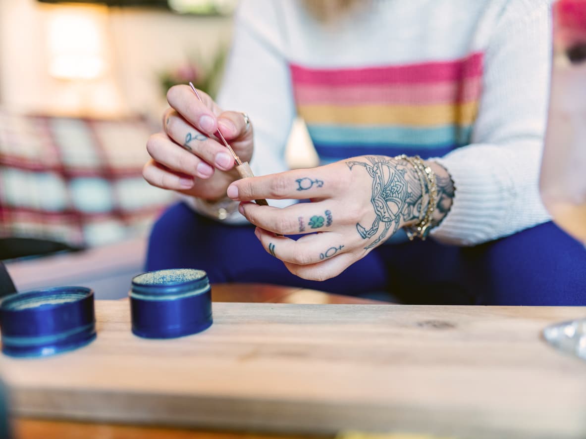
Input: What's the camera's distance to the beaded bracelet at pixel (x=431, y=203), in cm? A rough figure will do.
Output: 64 centimeters.
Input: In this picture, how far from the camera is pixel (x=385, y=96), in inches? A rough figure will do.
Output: 33 inches.
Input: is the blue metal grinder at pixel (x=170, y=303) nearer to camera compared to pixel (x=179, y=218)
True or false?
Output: True.
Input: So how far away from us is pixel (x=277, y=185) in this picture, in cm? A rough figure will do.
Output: 54 centimeters.
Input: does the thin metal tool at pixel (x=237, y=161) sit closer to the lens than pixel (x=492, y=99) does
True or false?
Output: True.
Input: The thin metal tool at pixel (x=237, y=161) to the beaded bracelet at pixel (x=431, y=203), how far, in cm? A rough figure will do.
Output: 17 centimeters.
